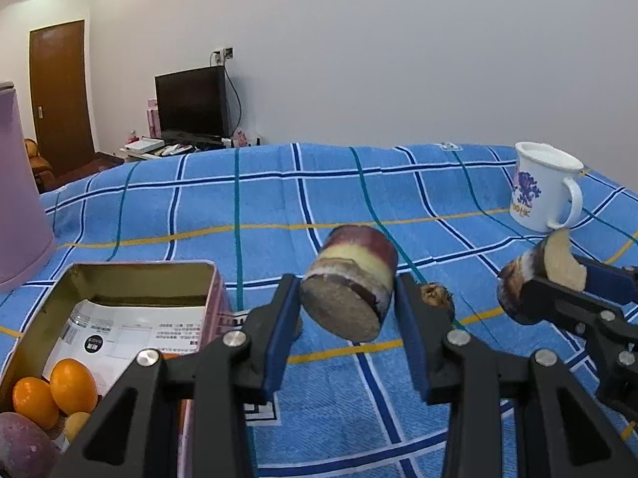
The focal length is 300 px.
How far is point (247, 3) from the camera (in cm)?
137.4
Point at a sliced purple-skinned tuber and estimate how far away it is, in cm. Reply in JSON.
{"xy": [349, 282], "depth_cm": 10.3}
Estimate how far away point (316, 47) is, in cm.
133.3
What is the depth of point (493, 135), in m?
1.149
